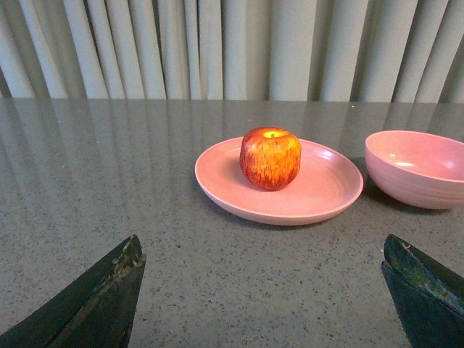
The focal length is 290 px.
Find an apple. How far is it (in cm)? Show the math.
Pixel: (270, 157)
Edge pixels: (267, 190), (272, 127)
Span in the image = √((272 − 267)² + (190 − 127)²) = 63 px
True span ≈ 7.3 cm
Distance = focal length × true span ÷ span in the image = 290 × 7.3 ÷ 63 = 33.6 cm
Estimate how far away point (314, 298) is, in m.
0.217
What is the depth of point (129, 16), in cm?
61.9
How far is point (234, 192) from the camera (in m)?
0.334
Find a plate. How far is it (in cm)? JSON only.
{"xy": [327, 196], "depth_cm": 32.9}
